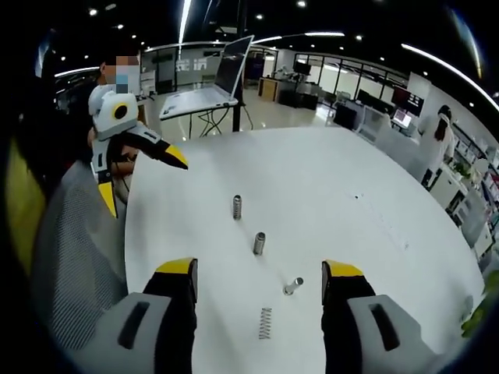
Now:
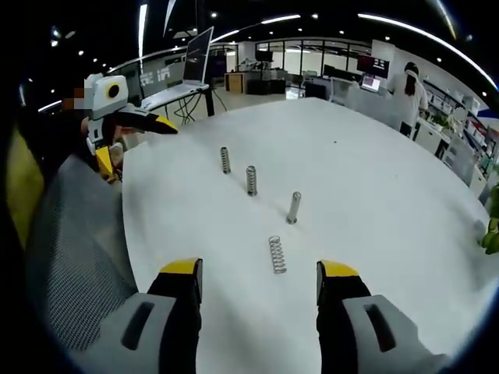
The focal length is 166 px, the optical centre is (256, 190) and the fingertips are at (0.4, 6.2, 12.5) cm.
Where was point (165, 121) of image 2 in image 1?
[175, 154]
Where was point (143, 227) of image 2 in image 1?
[143, 248]
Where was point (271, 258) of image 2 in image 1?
[260, 323]
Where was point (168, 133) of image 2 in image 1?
[178, 167]
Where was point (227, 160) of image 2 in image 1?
[239, 209]
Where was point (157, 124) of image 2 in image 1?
[166, 155]
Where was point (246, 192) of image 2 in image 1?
[251, 248]
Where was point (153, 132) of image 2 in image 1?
[162, 161]
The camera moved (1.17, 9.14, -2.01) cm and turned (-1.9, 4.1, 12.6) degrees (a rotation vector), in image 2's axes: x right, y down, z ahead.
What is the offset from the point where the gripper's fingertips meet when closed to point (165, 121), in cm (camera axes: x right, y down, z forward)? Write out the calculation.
Same point in image 1: (175, 154)
Lens distortion: too large to triangulate
Estimated depth ≈ 23.6 cm
Right of the camera ≈ -15.6 cm
Down from the camera ≈ -11.8 cm
Offset = (right, down, depth) - fingertips = (-15.6, -11.8, 23.6) - (0.4, 6.2, 12.5) = (-16.0, -18.0, 11.1) cm
If I closed now, would that point be between the fingertips? no
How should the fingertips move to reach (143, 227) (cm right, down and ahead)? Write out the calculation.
Same point in image 1: (143, 248)
Lens distortion: too large to triangulate
Estimated depth ≈ 24.3 cm
Right of the camera ≈ -20.5 cm
Down from the camera ≈ 6.6 cm
Offset = (right, down, depth) - fingertips = (-20.5, 6.6, 24.3) - (0.4, 6.2, 12.5) = (-20.9, 0.4, 11.8) cm
If I closed now, would that point be between the fingertips? no
